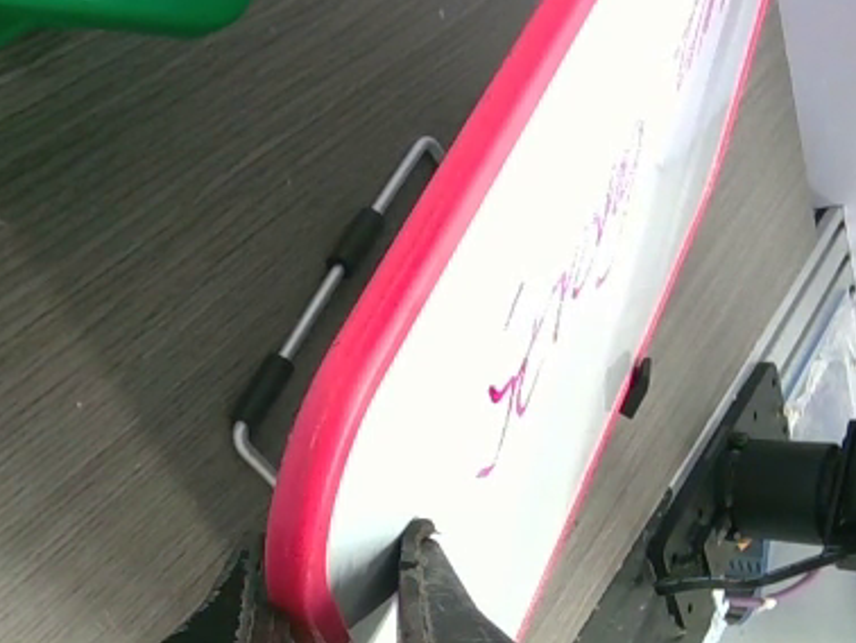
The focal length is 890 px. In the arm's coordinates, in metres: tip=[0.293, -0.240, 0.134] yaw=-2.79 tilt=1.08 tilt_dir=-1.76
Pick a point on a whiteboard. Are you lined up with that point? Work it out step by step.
Whiteboard: pixel (460, 406)
Where the gripper would land if it went straight down: (24, 507)
Offset right in the picture ~ 0.013 m
Offset up in the picture ~ 0.024 m
Picture right, in the arm's axes = (cos(yaw), sin(yaw)) = (cos(-2.79), sin(-2.79)) = (-0.939, -0.344)
Picture up, in the arm's axes = (-sin(yaw), cos(yaw)) = (0.344, -0.939)
Move = offset right * picture right + offset up * picture up = 0.013 * (-0.939, -0.344) + 0.024 * (0.344, -0.939) = (-0.004, -0.027) m
Goal = tip + move = (0.293, -0.240) + (-0.004, -0.027) = (0.289, -0.267) m
Distance to move = sqrt((-0.004)**2 + (-0.027)**2) = 0.027 m
Lined up (within 0.02 m)? 0.027 >= 0.02, so no
